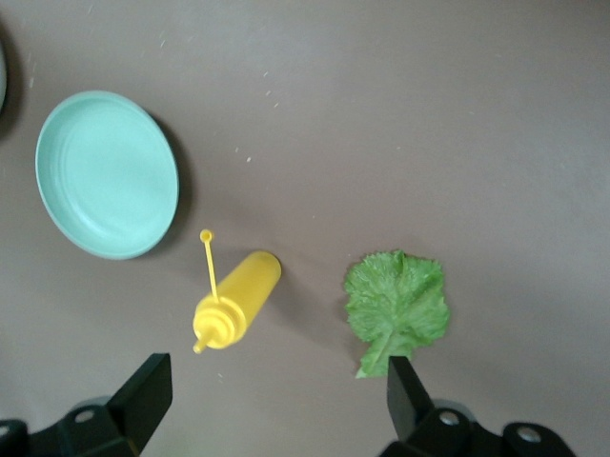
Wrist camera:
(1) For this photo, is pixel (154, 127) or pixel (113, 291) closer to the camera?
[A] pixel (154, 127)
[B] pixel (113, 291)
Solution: A
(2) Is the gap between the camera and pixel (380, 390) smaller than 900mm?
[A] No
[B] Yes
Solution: B
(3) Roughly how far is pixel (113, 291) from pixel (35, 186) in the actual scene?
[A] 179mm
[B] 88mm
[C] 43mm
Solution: A
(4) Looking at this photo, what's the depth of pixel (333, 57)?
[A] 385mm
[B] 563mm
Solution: A
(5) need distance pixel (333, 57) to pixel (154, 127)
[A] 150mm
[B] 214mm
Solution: B
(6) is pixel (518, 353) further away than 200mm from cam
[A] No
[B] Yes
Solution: B
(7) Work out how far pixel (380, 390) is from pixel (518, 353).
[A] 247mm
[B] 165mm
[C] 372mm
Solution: B
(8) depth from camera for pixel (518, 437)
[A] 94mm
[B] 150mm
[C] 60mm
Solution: A
